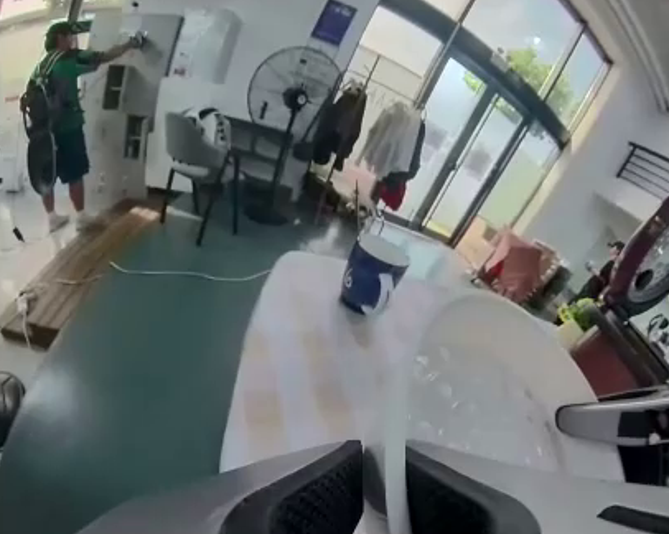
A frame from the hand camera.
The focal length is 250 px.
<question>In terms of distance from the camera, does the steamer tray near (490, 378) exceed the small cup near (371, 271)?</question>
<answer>No.</answer>
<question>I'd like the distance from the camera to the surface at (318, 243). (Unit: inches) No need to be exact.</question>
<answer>I'd estimate 88in.</answer>
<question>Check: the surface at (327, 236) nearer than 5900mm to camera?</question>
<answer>Yes.</answer>
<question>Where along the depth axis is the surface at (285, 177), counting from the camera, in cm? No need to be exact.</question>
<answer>Somewhere near 279cm.</answer>
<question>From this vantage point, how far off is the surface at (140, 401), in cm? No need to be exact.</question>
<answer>The camera is 73cm from the surface at (140, 401).</answer>
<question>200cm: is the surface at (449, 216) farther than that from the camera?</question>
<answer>Yes.</answer>
